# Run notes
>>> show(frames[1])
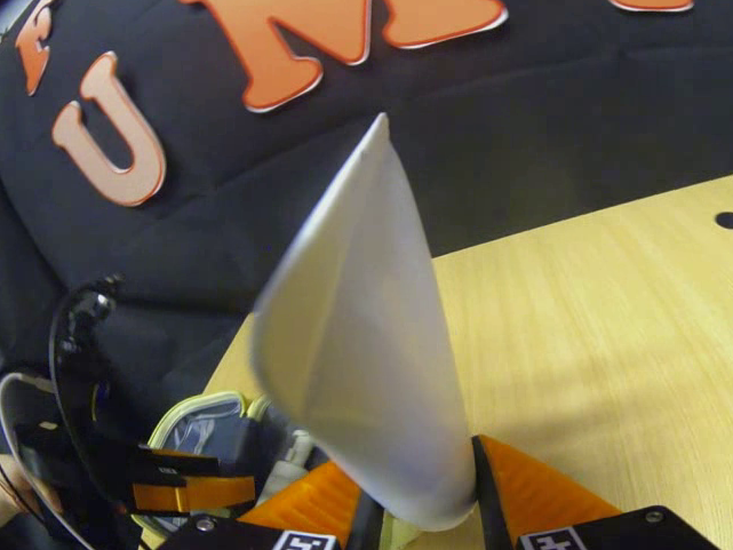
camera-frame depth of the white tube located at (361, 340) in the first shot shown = 7.1 cm.
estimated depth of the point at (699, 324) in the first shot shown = 28.4 cm.
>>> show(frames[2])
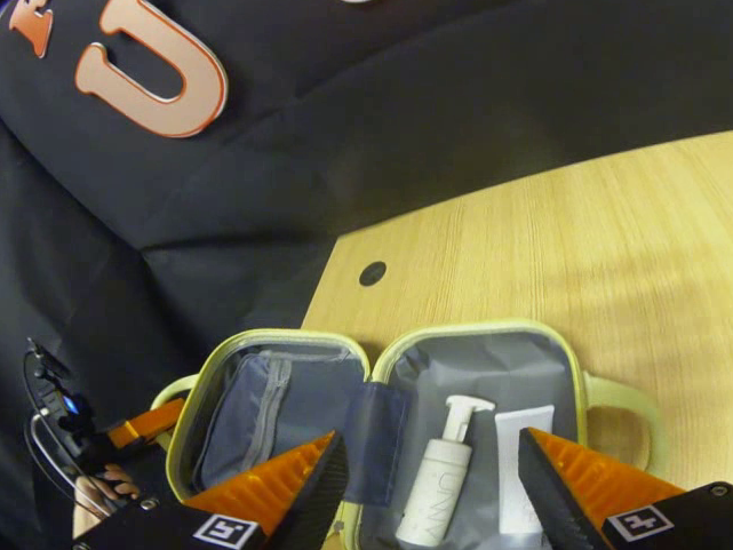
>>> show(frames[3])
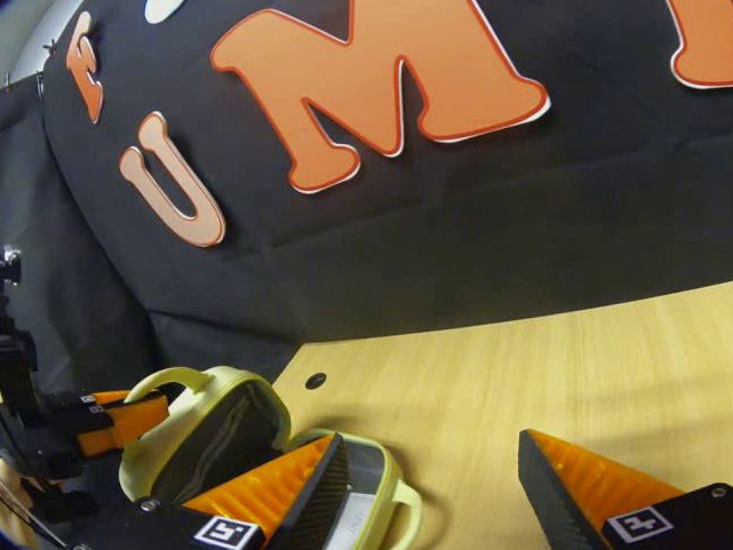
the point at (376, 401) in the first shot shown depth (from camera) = 7.3 cm.
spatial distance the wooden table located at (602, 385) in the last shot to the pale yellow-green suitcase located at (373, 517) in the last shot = 35.2 cm.
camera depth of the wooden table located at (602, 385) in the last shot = 40.0 cm.
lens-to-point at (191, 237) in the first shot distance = 63.1 cm.
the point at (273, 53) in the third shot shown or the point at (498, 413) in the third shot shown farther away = The point at (498, 413) in the third shot shown.
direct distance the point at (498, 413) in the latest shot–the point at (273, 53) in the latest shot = 62.0 cm.
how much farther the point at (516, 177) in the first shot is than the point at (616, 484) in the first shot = 27.9 cm.
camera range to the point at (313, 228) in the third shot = 56.3 cm.
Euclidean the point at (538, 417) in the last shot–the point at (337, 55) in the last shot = 57.3 cm.
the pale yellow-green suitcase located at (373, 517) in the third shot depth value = 33.1 cm.
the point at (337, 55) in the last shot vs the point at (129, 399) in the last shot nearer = The point at (129, 399) in the last shot.
